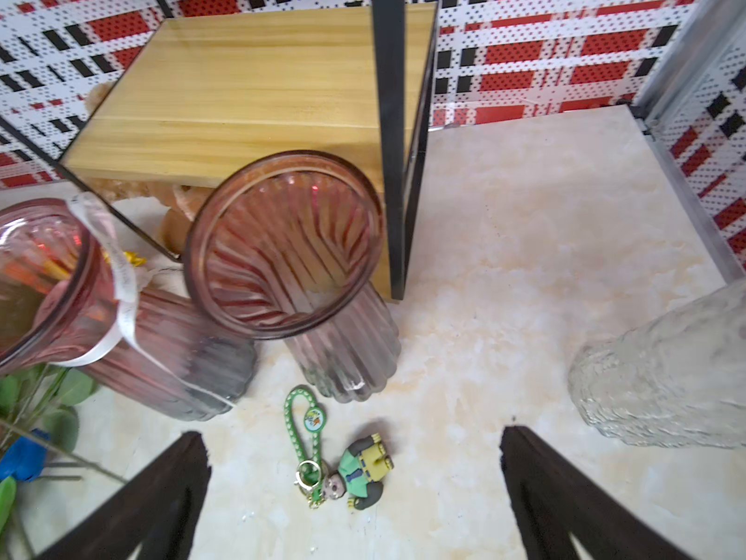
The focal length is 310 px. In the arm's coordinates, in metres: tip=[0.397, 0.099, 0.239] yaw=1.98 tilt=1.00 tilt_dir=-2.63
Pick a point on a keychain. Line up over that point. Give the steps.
Keychain: at (359, 472)
Going straight down, the gripper lands at: (389, 466)
Gap right in the image ~ -0.026 m
Gap up in the image ~ -0.005 m
Image right, in the arm's axes = (cos(yaw), sin(yaw)) = (cos(1.98), sin(1.98)) = (-0.398, 0.917)
Image up, in the arm's axes = (-sin(yaw), cos(yaw)) = (-0.917, -0.398)
Move = gap right * image right + gap up * image up = -0.026 * (-0.398, 0.917) + (-0.005) * (-0.917, -0.398) = (0.015, -0.022) m
Goal = tip + move = (0.397, 0.099) + (0.015, -0.022) = (0.412, 0.077) m
Distance to move = sqrt(0.015**2 + (-0.022)**2) = 0.027 m
Lined up already (within 0.02 m)? 0.027 >= 0.02, so no
